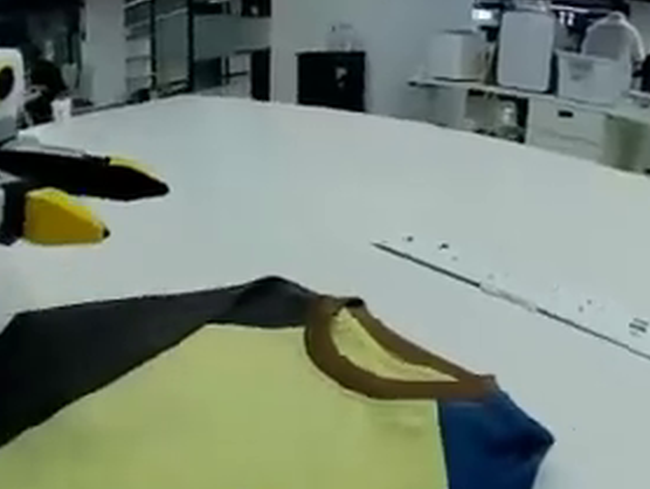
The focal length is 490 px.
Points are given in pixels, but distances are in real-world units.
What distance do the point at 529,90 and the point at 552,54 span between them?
21.4cm

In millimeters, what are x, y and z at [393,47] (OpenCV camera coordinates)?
(381, -1177, 2760)

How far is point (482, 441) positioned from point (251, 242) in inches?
12.61

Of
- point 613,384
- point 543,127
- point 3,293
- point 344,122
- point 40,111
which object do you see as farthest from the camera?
point 40,111

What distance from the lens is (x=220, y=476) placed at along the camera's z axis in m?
0.216

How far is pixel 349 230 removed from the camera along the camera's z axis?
514 millimetres

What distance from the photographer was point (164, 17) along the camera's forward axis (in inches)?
224.65

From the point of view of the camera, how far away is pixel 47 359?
29.8cm

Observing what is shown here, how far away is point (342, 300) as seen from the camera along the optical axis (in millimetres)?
362

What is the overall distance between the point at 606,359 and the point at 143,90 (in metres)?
6.514

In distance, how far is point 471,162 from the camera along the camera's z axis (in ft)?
2.583

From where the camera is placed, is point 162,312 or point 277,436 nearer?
point 277,436

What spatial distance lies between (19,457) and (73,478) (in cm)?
4.2

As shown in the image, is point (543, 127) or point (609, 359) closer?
point (609, 359)

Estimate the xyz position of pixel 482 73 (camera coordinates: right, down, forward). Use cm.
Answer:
(80.7, -91.7, 240.4)

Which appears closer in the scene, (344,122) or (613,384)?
(613,384)

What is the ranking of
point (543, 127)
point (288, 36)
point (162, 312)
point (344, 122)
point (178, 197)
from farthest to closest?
point (288, 36), point (543, 127), point (344, 122), point (178, 197), point (162, 312)

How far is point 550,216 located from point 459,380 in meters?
0.369

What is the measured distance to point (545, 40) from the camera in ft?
6.623

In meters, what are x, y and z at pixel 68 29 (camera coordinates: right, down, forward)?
(-3.263, -2.692, 5.149)

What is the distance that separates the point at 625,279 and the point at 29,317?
1.730 feet

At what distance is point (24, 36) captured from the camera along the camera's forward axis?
15.873ft

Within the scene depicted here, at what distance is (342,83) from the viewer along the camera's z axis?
265.8 centimetres
